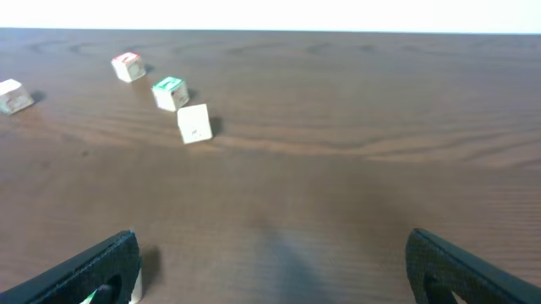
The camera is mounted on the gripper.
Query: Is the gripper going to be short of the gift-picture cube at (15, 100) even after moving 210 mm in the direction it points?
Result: Yes
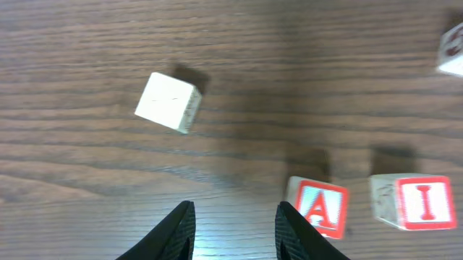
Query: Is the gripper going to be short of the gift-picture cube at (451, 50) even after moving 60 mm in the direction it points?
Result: Yes
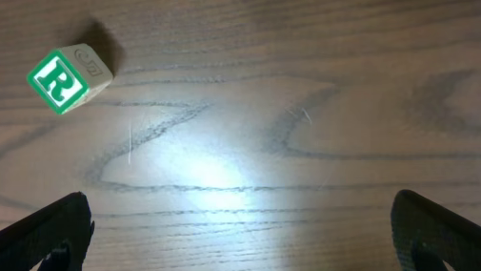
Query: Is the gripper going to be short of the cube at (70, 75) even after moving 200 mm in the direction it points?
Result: No
